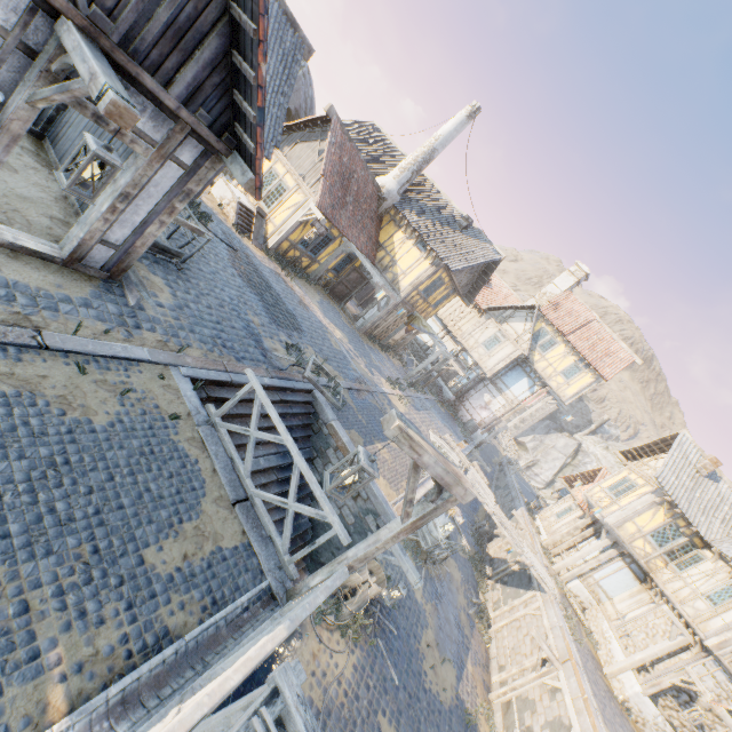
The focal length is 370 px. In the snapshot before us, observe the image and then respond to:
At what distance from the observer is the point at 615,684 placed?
49.2 feet

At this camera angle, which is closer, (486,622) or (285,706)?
(285,706)

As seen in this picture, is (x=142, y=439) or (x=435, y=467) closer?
(x=435, y=467)

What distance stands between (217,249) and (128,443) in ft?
27.6

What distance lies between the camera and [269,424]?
845 centimetres

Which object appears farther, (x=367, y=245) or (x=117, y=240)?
(x=367, y=245)

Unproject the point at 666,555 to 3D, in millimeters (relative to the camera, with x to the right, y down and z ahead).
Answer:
(14676, 9253, 17891)

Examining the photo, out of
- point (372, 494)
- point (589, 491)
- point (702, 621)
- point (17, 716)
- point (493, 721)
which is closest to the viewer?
point (17, 716)

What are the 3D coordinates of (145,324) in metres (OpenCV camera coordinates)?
(-3.84, -0.73, 6.39)

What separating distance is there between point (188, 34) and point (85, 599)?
5.94 metres

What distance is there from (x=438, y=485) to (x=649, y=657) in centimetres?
1837

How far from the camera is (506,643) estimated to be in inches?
619

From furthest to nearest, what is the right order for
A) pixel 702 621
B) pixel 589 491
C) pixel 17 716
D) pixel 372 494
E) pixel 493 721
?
pixel 589 491 > pixel 702 621 > pixel 493 721 > pixel 372 494 > pixel 17 716

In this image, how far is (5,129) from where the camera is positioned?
3.92m

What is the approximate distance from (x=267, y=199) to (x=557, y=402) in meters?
23.5

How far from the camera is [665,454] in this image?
66.0 feet

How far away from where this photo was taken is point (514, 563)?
2027cm

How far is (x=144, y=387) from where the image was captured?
5.44 metres

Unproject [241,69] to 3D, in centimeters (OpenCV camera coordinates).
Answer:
(-150, -359, 442)

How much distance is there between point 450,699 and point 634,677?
8952mm

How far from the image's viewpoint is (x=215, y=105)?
4.89m

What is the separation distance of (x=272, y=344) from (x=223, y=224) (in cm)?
642

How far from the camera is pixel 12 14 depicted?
3.53 metres
